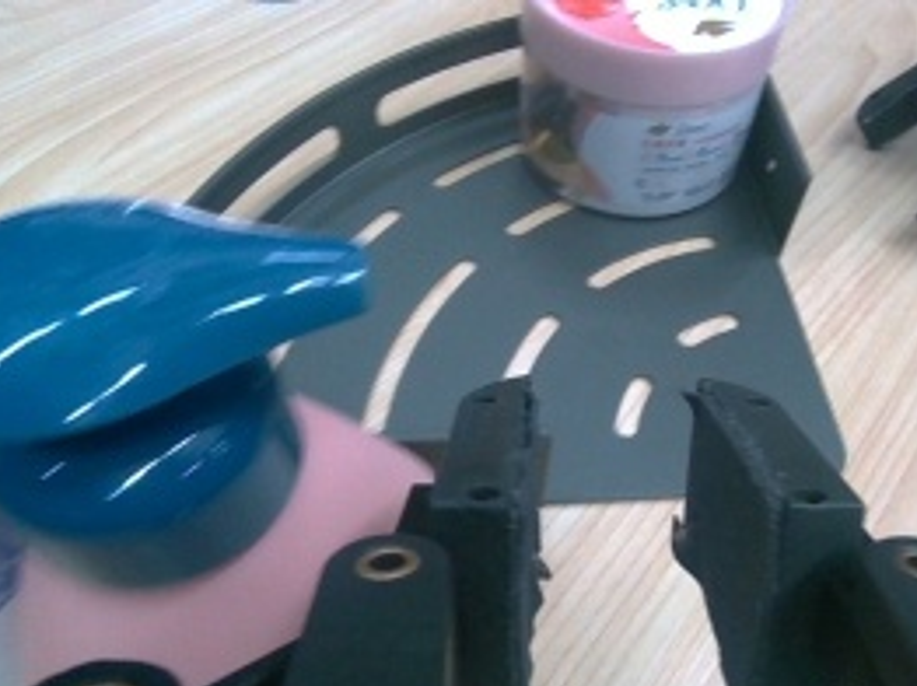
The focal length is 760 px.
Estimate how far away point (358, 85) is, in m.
0.283
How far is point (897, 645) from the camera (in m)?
0.063
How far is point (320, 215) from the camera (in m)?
0.293
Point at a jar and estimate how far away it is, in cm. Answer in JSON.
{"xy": [642, 68], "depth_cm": 24.7}
